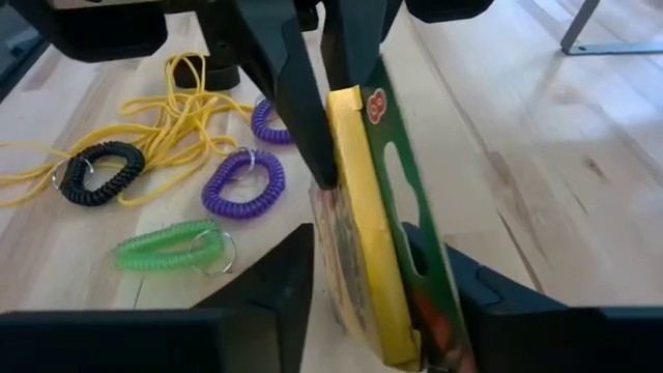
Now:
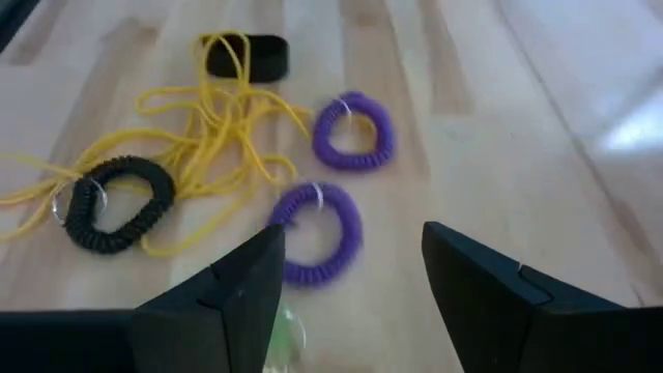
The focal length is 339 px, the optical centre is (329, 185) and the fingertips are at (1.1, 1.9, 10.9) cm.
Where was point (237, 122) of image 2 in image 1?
[193, 113]
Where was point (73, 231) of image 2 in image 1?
[66, 191]
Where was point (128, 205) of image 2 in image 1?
[109, 175]
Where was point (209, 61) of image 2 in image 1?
[175, 75]
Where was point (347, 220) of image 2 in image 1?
[272, 174]
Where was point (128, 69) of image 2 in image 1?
[115, 87]
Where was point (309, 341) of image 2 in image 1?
[239, 254]
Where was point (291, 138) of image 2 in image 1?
[237, 126]
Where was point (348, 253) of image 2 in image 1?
[273, 195]
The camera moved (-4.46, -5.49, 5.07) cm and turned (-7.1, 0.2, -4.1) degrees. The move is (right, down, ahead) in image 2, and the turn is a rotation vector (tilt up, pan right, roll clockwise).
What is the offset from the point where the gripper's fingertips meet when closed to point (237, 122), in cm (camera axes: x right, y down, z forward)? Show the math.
Same point in image 1: (193, 113)
Lens distortion: small
Corrected for the turn = (193, 113) rotated by (7.1, -0.2, 4.1) degrees = (194, 57)
Shift in y = 57 - 122 = -65 px
Pixels from centre = 57 - 185 = -128 px
Depth = (focal length * move down - pixels from centre * move ahead) / shift = (339 * (-5.49) - (-128) * 5.07) / (-65) = (-1861.11 - (-648.96)) / (-65) = -1212.15 / (-65) = 18.6 cm
Right of the camera = (x - centre x) * depth / focal length = (237 - 329) * 18.6 / 339 = -5.0 cm
Down from the camera = (y - centre y) * depth / focal length = (122 - 185) * 18.6 / 339 = -3.5 cm
From the fingertips = (right, down, depth) - fingertips = (-5.0, -3.5, 18.6) - (1.1, 1.9, 10.9) = (-6.1, -5.4, 7.7) cm
Between the fingers? no
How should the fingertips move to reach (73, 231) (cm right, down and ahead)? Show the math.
Same point in image 1: (66, 191)
Lens distortion: small
Corrected for the turn = (66, 191) rotated by (7.1, -0.2, 4.1) degrees = (63, 130)
Shift in y = 130 - 231 = -101 px
Pixels from centre = 130 - 185 = -55 px
Depth = (focal length * move down - pixels from centre * move ahead) / shift = (339 * (-5.49) - (-55) * 5.07) / (-101) = (-1861.11 - (-278.85)) / (-101) = -1582.26 / (-101) = 15.7 cm
Right of the camera: about -12.1 cm
Down from the camera: about 2.2 cm
From the fingertips = (right, down, depth) - fingertips = (-12.1, 2.2, 15.7) - (1.1, 1.9, 10.9) = (-13.2, 0.3, 4.8) cm
Between the fingers? no
